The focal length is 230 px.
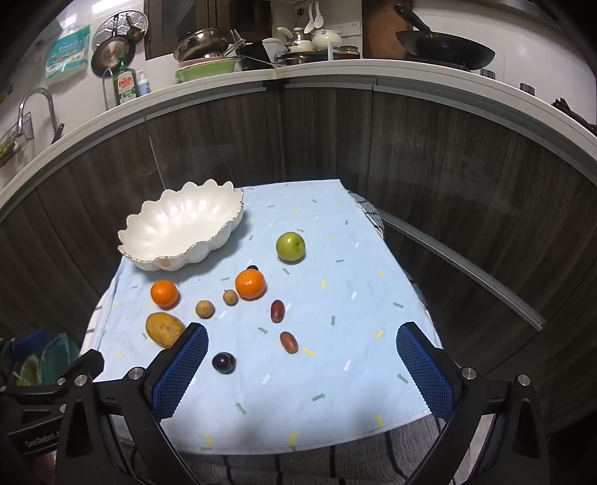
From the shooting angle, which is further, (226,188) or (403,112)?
(226,188)

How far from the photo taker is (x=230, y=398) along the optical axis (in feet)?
0.724

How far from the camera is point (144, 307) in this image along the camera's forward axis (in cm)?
31.8

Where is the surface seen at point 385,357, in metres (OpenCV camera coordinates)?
(0.102, 0.122, 0.248)

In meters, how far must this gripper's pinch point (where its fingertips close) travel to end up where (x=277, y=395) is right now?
0.155

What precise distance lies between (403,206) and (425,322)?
32.8 centimetres

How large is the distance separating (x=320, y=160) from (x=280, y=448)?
2.302 feet

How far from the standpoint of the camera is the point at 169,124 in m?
0.489

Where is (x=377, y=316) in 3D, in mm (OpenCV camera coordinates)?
(103, 81, 294)

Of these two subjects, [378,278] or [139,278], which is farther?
[139,278]

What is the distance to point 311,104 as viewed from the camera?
1.845 feet

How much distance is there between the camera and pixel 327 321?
29.6cm

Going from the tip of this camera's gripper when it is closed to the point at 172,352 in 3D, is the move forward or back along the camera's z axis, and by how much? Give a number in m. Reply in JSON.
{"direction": "back", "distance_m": 0.053}

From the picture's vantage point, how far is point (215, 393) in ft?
0.735

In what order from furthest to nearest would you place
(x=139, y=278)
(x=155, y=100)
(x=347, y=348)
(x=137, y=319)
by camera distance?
1. (x=155, y=100)
2. (x=139, y=278)
3. (x=137, y=319)
4. (x=347, y=348)

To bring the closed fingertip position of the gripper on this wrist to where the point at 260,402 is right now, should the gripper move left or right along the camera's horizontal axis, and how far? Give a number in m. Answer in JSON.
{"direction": "left", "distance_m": 0.047}

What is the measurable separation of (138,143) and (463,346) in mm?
1086

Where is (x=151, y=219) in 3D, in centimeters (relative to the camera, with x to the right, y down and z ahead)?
(-35.7, -8.8, 46.0)

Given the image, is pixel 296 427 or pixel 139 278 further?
pixel 139 278

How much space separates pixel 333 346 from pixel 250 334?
0.109 m

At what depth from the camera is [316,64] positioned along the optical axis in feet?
1.448

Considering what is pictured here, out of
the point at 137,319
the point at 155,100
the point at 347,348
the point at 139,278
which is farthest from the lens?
the point at 155,100

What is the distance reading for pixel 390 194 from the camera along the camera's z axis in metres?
0.527

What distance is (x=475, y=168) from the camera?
31.6 centimetres

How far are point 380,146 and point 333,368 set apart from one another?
47.9 centimetres

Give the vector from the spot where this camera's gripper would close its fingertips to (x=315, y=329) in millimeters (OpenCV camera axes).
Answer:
(18, 58, 160)
